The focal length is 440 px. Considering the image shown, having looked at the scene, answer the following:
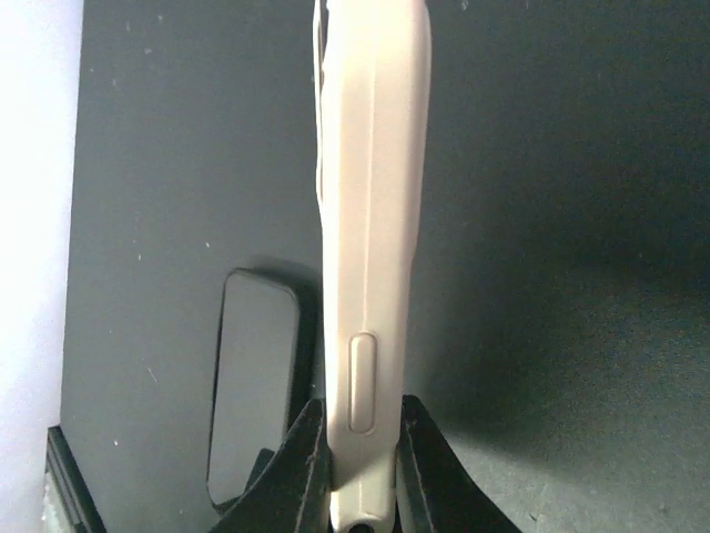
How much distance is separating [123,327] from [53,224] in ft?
1.045

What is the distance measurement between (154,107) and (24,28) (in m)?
0.357

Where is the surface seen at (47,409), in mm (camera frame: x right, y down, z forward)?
(-483, 225, 683)

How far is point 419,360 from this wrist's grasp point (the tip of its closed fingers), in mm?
79

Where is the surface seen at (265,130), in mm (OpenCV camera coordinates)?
(-49, -79, 249)

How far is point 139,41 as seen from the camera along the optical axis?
40.5cm

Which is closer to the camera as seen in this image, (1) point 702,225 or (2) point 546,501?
(1) point 702,225

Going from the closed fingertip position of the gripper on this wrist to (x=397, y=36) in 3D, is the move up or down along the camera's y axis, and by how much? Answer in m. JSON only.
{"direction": "up", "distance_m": 0.060}

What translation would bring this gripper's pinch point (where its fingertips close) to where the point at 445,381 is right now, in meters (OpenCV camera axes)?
(0.033, 0.009, 0.066)

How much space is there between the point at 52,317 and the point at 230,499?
0.561m

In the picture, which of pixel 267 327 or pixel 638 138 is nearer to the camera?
pixel 638 138

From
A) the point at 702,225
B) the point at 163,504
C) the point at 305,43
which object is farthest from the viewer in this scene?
the point at 163,504

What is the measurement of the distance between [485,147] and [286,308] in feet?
0.391

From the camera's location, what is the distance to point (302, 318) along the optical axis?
0.210 m

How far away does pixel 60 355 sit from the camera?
677 millimetres

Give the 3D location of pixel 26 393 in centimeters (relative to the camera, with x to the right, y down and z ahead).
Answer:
(-49.7, 19.3, 65.8)

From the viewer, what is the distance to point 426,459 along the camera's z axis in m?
0.065

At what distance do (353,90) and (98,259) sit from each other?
0.529m

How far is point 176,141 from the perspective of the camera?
1.109ft

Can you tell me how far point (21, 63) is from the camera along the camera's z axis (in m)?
0.564

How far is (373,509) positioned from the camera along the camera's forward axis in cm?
7.6

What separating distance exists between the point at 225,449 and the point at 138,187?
26.1 centimetres

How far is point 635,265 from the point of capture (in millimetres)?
118

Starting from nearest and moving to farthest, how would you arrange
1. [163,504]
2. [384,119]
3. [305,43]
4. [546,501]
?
[384,119] → [546,501] → [305,43] → [163,504]

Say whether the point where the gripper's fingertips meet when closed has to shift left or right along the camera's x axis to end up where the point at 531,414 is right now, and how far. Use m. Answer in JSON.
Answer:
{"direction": "right", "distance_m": 0.055}

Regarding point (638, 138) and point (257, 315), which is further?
point (257, 315)

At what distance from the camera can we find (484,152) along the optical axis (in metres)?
0.152
